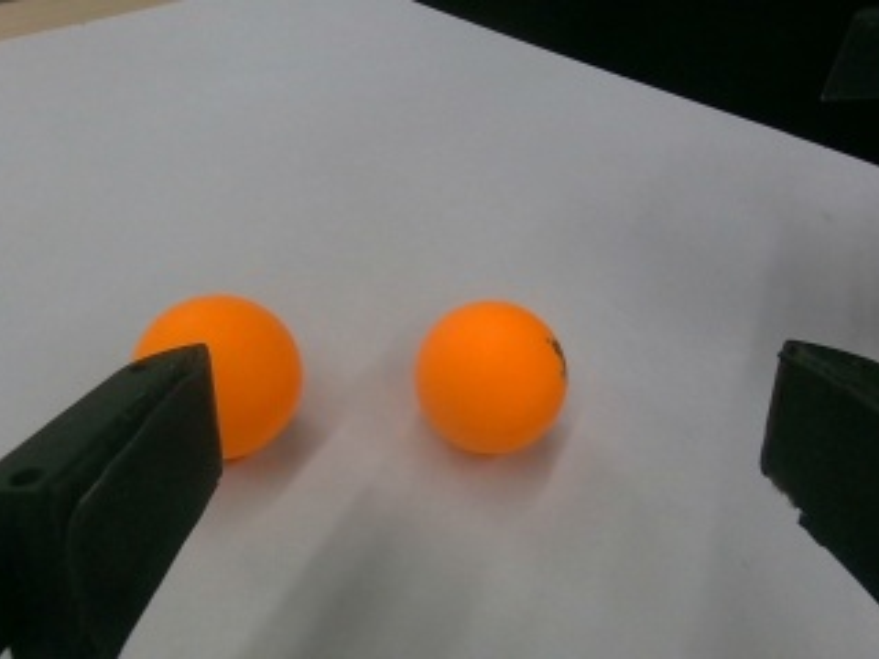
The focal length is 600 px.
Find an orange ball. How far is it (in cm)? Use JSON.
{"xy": [223, 322], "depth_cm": 13.5}
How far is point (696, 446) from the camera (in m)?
0.178
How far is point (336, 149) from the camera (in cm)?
26.8
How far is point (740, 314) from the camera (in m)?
0.226
